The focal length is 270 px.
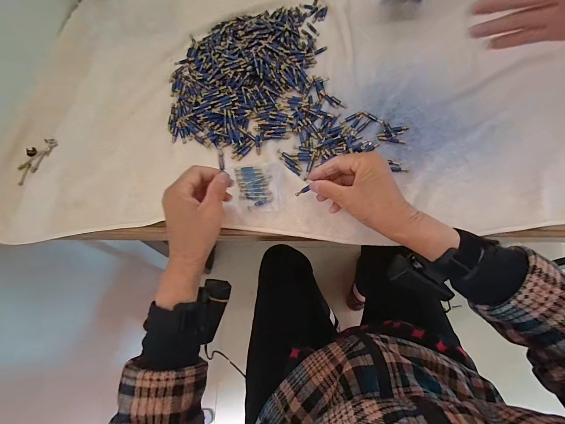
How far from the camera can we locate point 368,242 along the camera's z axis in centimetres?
34.4

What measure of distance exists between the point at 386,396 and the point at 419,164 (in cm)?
30.4

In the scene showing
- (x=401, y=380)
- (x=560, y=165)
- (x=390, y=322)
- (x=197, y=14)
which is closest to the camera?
(x=401, y=380)

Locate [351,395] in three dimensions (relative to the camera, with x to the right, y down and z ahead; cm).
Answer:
(8.2, 21.8, 32.0)

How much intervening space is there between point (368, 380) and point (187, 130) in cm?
43.5

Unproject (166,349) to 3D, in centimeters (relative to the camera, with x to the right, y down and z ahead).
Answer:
(-12.0, 14.3, 27.9)

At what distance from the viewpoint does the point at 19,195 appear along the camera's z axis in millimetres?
397

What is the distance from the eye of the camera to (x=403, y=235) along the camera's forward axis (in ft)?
0.909

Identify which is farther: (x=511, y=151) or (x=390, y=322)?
(x=390, y=322)

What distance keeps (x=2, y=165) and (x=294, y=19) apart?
54.8 cm

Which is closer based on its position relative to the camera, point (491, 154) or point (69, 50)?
point (491, 154)

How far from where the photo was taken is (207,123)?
0.429 meters

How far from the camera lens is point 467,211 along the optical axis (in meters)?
0.359

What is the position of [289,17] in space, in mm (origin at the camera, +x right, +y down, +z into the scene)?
(13, -375, 519)

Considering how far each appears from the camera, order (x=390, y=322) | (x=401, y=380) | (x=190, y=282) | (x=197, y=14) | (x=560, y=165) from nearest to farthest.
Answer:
(x=190, y=282), (x=401, y=380), (x=560, y=165), (x=390, y=322), (x=197, y=14)

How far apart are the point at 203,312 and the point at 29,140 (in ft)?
1.340

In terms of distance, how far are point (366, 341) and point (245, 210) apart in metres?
0.247

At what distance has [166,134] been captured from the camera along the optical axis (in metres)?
0.431

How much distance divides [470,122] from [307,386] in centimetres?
44.9

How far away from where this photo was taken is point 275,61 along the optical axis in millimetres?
465

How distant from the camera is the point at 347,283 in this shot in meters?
1.032

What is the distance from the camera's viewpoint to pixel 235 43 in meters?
0.472

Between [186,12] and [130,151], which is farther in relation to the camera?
[186,12]
